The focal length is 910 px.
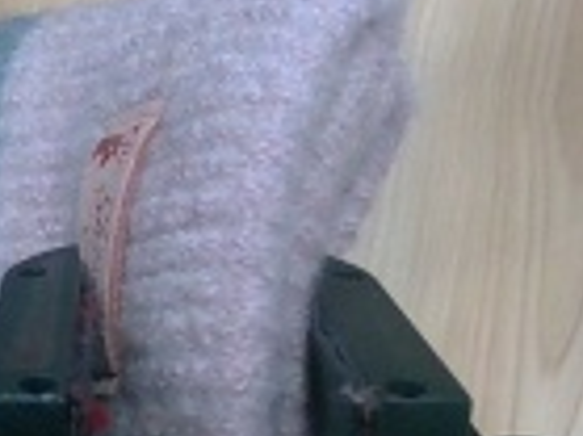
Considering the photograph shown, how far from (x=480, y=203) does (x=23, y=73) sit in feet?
0.600

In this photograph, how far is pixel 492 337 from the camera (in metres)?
0.270

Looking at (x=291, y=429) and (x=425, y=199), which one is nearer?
(x=291, y=429)

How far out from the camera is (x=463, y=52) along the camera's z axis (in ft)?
1.028

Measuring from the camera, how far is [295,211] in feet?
0.313

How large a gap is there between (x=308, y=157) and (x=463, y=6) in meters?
0.238

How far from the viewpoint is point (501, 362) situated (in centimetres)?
26.6

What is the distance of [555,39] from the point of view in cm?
30.9

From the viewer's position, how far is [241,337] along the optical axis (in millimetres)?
89

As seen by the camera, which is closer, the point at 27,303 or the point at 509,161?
the point at 27,303

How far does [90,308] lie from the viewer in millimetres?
96

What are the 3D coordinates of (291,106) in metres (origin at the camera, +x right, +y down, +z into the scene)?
(0.000, -0.011, 0.098)

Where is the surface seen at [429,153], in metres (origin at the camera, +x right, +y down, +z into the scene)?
(0.041, -0.019, 0.299)

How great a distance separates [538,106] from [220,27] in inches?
8.15

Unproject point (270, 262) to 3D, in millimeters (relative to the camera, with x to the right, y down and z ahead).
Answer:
(-2, 4, 92)

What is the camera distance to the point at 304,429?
90 mm

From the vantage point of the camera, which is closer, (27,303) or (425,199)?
(27,303)

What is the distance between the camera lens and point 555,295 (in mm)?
273

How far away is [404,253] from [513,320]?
3.6cm

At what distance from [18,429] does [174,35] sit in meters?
0.060

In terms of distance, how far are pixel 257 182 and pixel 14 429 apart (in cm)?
3.6
